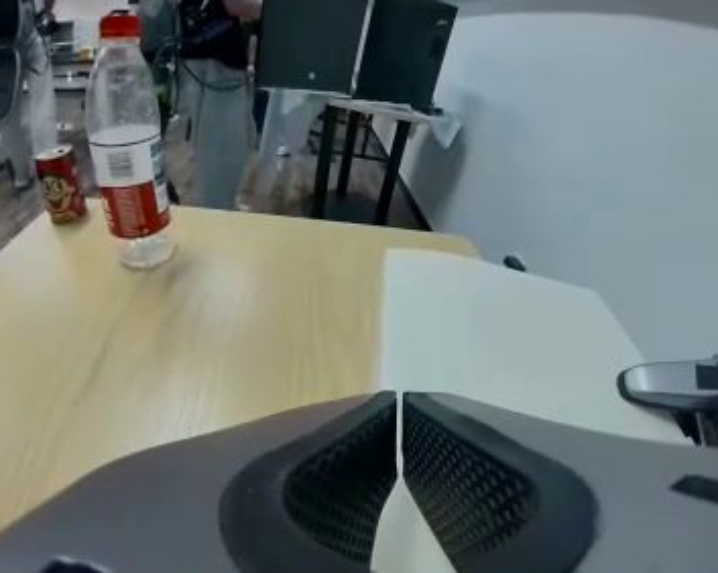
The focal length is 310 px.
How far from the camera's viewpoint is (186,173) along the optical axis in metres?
1.861

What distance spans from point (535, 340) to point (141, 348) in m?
0.320

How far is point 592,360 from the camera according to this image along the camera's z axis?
216mm

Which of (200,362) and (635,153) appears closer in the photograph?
(200,362)

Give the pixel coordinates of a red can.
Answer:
[57,187]

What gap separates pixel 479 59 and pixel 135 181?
1.643 meters

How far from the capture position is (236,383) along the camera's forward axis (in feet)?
0.746

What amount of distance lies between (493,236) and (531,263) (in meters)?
0.255

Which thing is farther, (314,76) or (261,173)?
(261,173)

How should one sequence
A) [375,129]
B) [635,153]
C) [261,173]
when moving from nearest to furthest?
[635,153]
[261,173]
[375,129]

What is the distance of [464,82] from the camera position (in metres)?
1.363

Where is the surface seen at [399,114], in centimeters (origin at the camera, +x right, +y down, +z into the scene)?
(15.4, -69.3, 111.3)

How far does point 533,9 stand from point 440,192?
3.408 feet

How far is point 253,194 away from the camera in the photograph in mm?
1822

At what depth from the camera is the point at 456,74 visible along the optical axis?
56.56 inches

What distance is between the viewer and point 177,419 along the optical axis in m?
0.198

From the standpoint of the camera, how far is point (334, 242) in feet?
1.240

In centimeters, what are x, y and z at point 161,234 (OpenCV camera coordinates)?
(-19.7, -4.6, 28.1)
